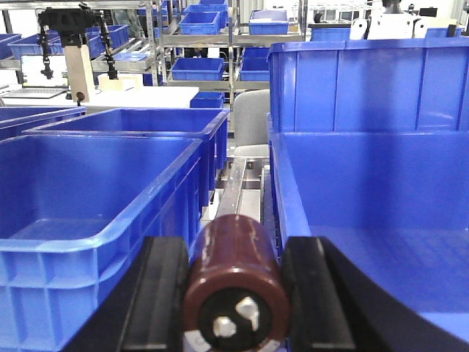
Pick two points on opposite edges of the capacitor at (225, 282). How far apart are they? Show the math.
Physical size ≈ 2.5 cm
Edge pixels: (188, 282), (281, 282)
Size in pixels = 281 − 188 = 93 px
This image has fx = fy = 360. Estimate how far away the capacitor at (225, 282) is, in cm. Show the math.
Distance from the camera = focal length × physical size ÷ size in pixels = 360 × 2.5 ÷ 93 = 9.7 cm
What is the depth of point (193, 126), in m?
1.033
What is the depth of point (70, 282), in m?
0.243
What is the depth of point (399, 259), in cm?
51.3
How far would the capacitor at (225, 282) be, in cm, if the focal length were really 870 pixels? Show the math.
Distance from the camera = focal length × physical size ÷ size in pixels = 870 × 2.5 ÷ 93 = 23.4 cm
